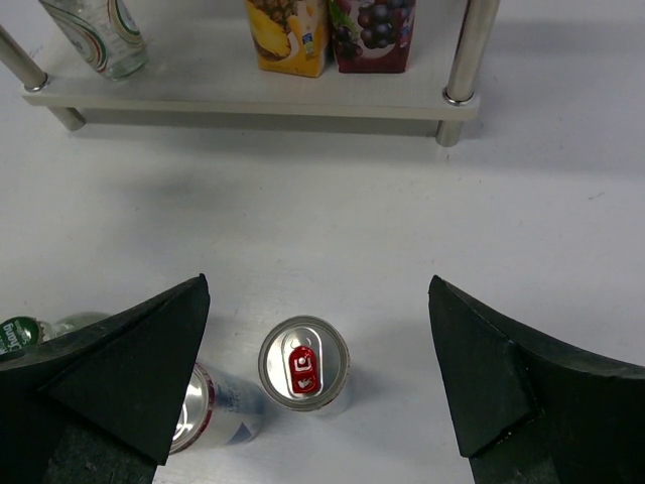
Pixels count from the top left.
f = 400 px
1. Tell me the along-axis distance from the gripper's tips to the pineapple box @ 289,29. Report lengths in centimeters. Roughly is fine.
Around 29 cm to go.
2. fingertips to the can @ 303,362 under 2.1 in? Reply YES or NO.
NO
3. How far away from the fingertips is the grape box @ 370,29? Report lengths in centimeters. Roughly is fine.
My estimate: 29 cm.
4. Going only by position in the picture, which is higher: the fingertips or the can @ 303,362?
In the picture, the fingertips appear higher than the can @ 303,362.
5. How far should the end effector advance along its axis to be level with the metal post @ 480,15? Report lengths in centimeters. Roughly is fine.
Roughly 24 cm.
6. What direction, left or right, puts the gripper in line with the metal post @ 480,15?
That's right.
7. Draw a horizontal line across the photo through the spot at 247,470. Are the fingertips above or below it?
The fingertips appear above the spot at 247,470 in the photo.
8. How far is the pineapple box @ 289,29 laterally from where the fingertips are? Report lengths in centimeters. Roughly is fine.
3 cm left, more or less.
